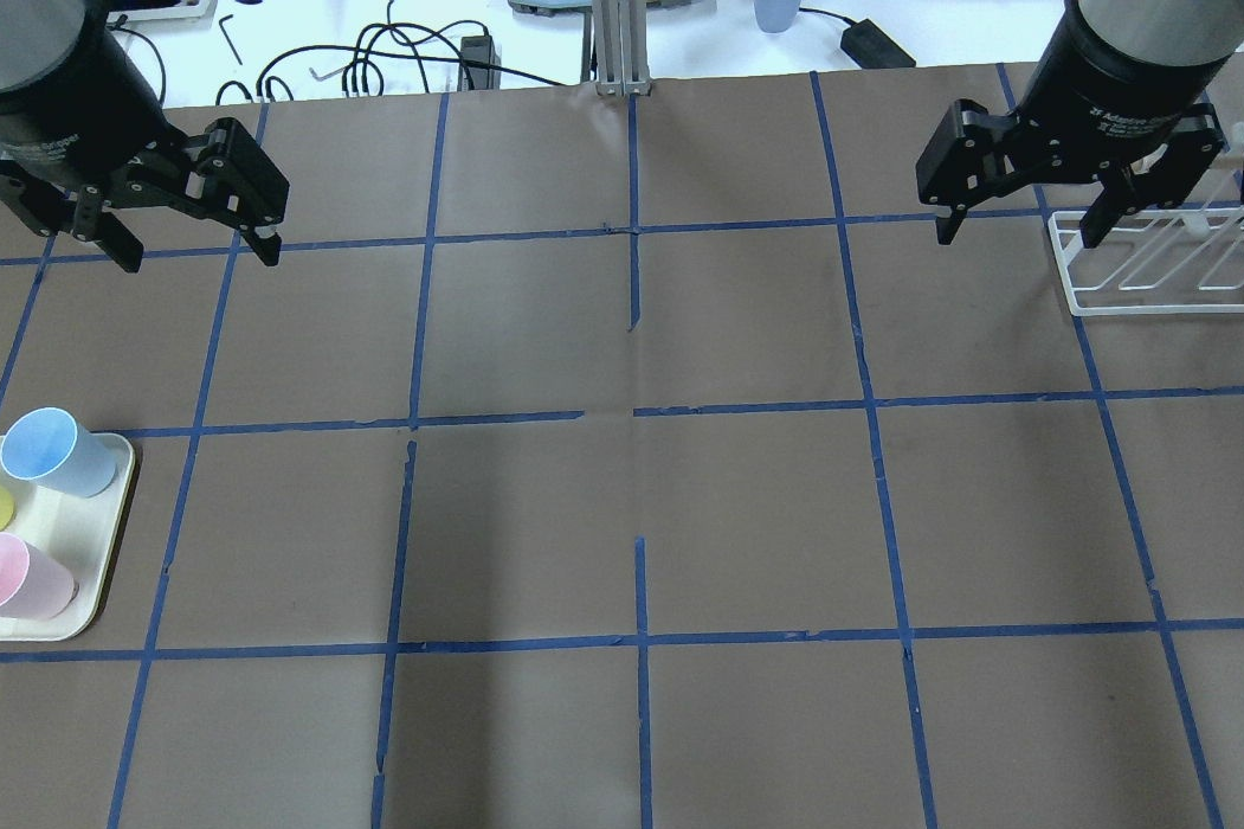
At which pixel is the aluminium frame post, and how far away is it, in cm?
(620, 26), 97.0 cm
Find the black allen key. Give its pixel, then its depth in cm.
(226, 18), 129.1 cm
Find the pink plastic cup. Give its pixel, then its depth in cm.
(1, 573), 80.7 cm
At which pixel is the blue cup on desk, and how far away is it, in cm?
(772, 15), 117.6 cm
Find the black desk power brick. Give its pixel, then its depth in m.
(862, 40), 1.159 m
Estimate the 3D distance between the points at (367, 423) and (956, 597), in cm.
62.6
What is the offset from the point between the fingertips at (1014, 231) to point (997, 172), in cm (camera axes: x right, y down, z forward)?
-3.7, -2.1, -5.7
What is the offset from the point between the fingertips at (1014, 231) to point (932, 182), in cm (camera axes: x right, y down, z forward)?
-7.5, -1.6, -5.5
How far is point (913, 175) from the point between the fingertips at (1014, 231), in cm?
9.8
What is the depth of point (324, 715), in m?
0.773
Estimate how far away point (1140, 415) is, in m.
0.854
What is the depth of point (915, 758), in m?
0.731
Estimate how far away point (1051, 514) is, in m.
0.816
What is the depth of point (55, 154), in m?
0.395
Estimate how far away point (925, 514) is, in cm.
82.6
